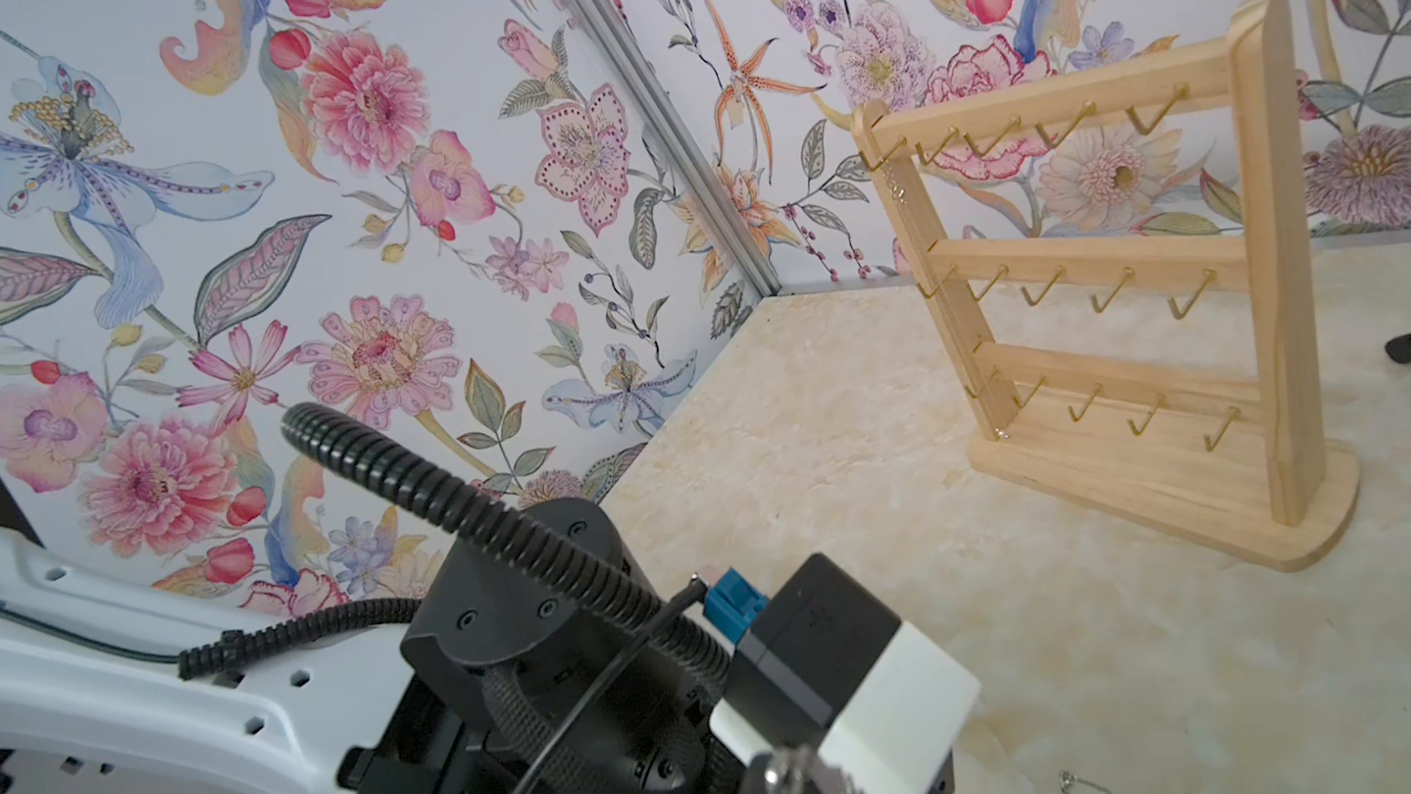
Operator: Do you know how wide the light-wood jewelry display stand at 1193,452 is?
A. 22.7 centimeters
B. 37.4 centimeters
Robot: A
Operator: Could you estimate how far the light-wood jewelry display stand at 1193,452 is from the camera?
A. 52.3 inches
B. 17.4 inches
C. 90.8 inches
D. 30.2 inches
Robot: B
